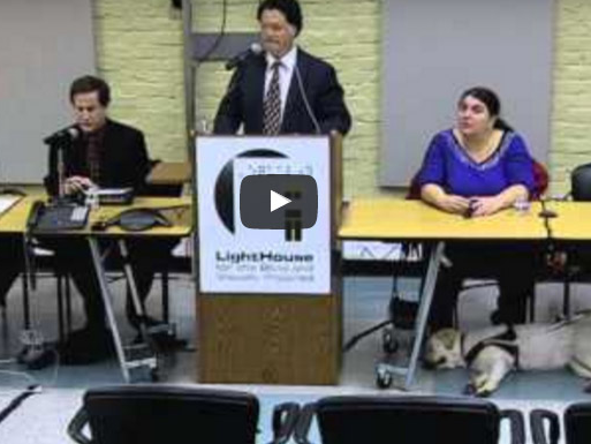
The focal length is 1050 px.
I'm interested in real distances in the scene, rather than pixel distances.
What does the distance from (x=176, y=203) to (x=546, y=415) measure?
2.26m

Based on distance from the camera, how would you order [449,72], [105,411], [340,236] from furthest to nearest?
[449,72] → [340,236] → [105,411]

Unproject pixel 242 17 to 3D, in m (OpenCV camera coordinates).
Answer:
(-0.27, -1.03, 5.32)

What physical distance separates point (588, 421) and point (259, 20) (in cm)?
256

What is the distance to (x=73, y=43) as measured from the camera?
5376 mm

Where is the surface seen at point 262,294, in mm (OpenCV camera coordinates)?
(-126, 274, 3971)

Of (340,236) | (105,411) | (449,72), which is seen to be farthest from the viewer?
(449,72)

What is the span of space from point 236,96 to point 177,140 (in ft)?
3.83

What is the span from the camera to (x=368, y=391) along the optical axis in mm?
4044

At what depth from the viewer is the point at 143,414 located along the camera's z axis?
2315mm

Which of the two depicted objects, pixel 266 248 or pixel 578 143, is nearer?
pixel 266 248

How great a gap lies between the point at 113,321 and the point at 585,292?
2.53m

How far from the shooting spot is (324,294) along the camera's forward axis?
3.94 meters

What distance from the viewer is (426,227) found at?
153 inches

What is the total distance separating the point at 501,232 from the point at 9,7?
2.93 meters

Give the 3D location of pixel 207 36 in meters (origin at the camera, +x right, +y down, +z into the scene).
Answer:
(-0.44, -0.94, 5.31)

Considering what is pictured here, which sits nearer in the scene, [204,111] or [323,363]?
[323,363]

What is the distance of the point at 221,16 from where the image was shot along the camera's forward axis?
17.5ft

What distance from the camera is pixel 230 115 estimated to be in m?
4.42

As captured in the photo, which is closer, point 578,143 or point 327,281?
point 327,281

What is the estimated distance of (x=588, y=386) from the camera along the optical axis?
4029mm

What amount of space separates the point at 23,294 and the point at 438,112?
221cm

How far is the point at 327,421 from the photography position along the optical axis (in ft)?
7.49
